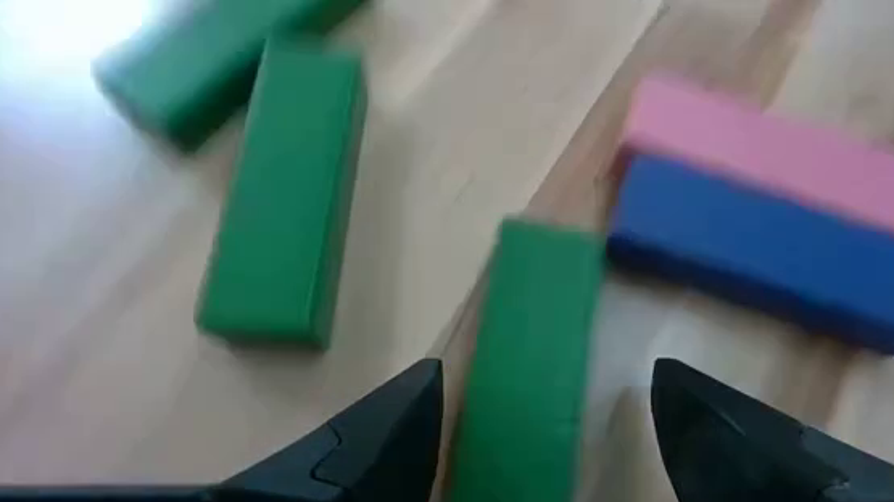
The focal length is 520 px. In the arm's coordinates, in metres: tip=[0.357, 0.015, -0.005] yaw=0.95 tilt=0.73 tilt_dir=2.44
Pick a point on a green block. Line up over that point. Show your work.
Green block: pixel (527, 386)
Spot straight below the gripper: (554, 384)
Gap right in the image ≈ -0.006 m
Gap up in the image ≈ -0.002 m
Image right, in the arm's axes = (cos(yaw), sin(yaw)) = (cos(0.95), sin(0.95)) = (0.582, 0.813)
Image up, in the arm's axes = (-sin(yaw), cos(yaw)) = (-0.813, 0.582)
Move = gap right · image right + gap up · image up = -0.006 · (0.582, 0.813) + (-0.002) · (-0.813, 0.582) = (-0.002, -0.006) m
Target = tip + move = (0.357, 0.015) + (-0.002, -0.006) = (0.355, 0.009) m
Distance to move = √((-0.002)² + (-0.006)²) = 0.006 m
Lined up to begin with (within 0.02 m)? 0.006 < 0.02, so yes
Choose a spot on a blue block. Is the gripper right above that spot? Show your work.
Blue block: pixel (777, 266)
Spot straight below the gripper: (554, 384)
Gap right in the image ≈ 0.051 m
Gap up in the image ≈ 0.025 m
Image right, in the arm's axes = (cos(yaw), sin(yaw)) = (cos(0.95), sin(0.95)) = (0.582, 0.813)
Image up, in the arm's axes = (-sin(yaw), cos(yaw)) = (-0.813, 0.582)
Move = gap right · image right + gap up · image up = 0.051 · (0.582, 0.813) + 0.025 · (-0.813, 0.582) = (0.009, 0.056) m
Target = tip + move = (0.357, 0.015) + (0.009, 0.056) = (0.366, 0.071) m
Distance to move = √(0.009² + 0.056²) = 0.057 m
Lined up (within 0.02 m)? 0.057 ≥ 0.02, so no
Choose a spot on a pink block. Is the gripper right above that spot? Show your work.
Pink block: pixel (777, 153)
Spot straight below the gripper: (554, 384)
Gap right in the image ≈ 0.057 m
Gap up in the image ≈ 0.057 m
Image right, in the arm's axes = (cos(yaw), sin(yaw)) = (cos(0.95), sin(0.95)) = (0.582, 0.813)
Image up, in the arm's axes = (-sin(yaw), cos(yaw)) = (-0.813, 0.582)
Move = gap right · image right + gap up · image up = 0.057 · (0.582, 0.813) + 0.057 · (-0.813, 0.582) = (-0.013, 0.080) m
Target = tip + move = (0.357, 0.015) + (-0.013, 0.080) = (0.344, 0.095) m
Distance to move = √((-0.013)² + 0.080²) = 0.081 m
Lined up (within 0.02 m)? 0.081 ≥ 0.02, so no
